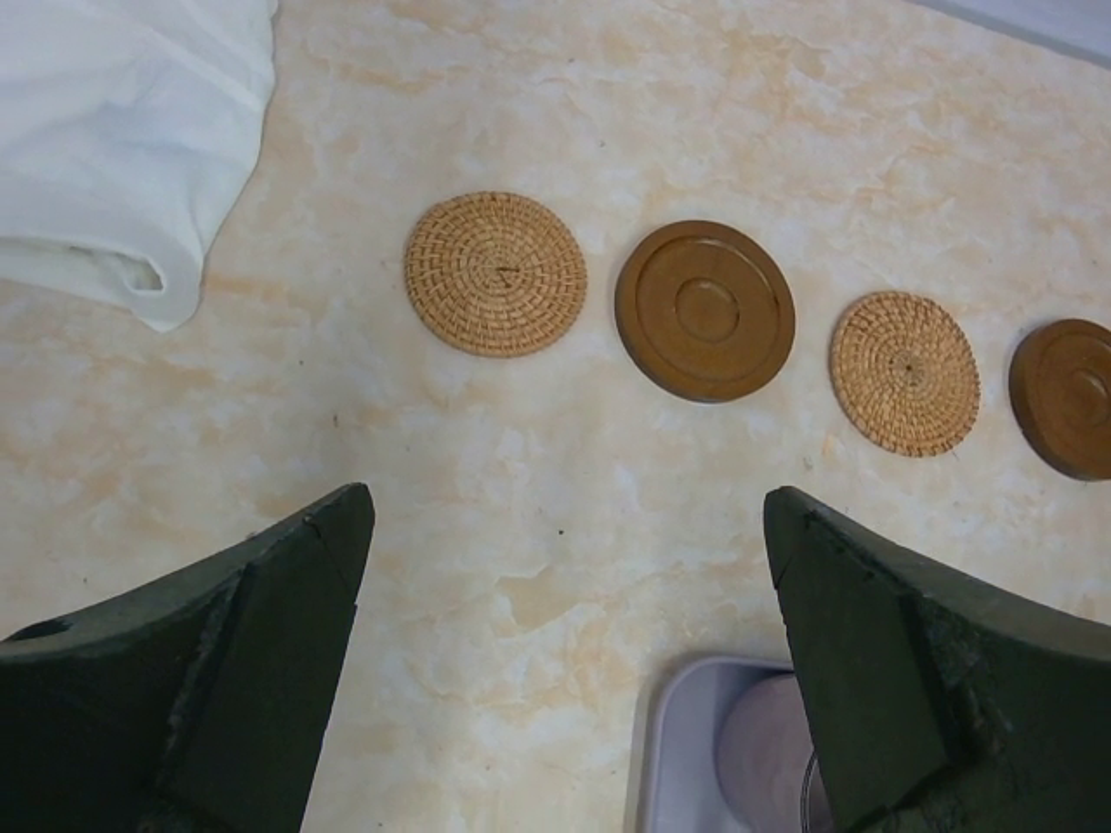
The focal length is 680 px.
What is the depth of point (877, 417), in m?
0.407
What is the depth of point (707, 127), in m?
0.430
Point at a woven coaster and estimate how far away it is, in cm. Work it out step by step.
Pixel: (495, 269)
Endpoints: (407, 275), (585, 275)
Span in pixels = 585 - 407 = 178 px
Actual span: about 9.8 cm
Depth = focal length * actual span / span in pixels = 680 * 9.8 / 178 = 37.4 cm
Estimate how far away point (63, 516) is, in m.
0.303
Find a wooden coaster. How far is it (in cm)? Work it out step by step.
Pixel: (703, 304)
Endpoints: (638, 246), (771, 378)
Span in pixels = sqrt((771 - 638)^2 + (378 - 246)^2) = 187 px
Actual span: about 10.8 cm
Depth = focal length * actual span / span in pixels = 680 * 10.8 / 187 = 39.3 cm
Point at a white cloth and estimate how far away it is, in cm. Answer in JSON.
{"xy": [132, 99], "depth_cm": 33.1}
